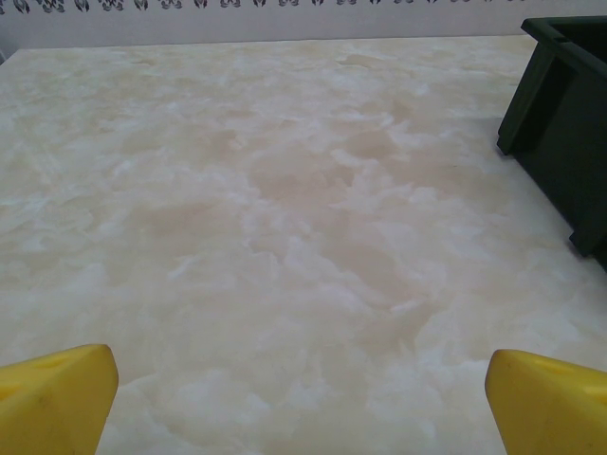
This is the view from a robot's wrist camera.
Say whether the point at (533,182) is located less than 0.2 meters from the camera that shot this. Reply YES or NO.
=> NO
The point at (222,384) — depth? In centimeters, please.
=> ~16 centimeters
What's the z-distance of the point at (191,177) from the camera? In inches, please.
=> ~10 inches
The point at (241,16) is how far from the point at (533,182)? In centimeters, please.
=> ~32 centimeters
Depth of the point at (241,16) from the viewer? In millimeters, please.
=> ~389 millimeters
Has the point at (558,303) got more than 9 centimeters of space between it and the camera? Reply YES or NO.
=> YES
